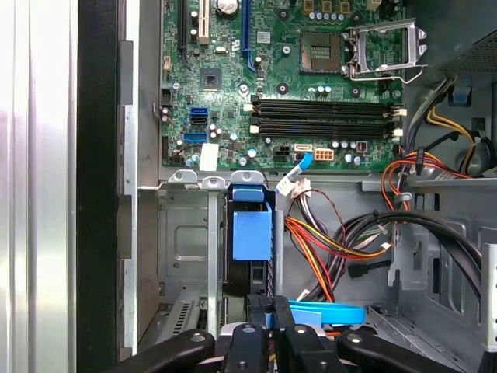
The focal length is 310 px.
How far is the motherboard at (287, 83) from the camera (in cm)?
31.1
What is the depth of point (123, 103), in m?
0.149
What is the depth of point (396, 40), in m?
0.312
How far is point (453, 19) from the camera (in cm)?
25.2
